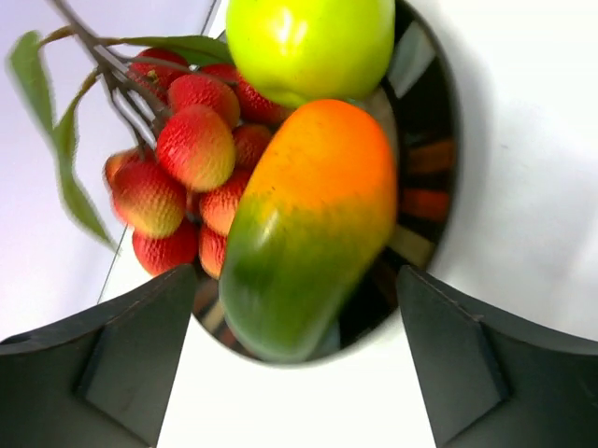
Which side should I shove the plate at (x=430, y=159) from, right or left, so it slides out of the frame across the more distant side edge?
right
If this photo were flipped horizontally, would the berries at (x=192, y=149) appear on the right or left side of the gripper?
right
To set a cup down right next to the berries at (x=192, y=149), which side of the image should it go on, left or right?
left
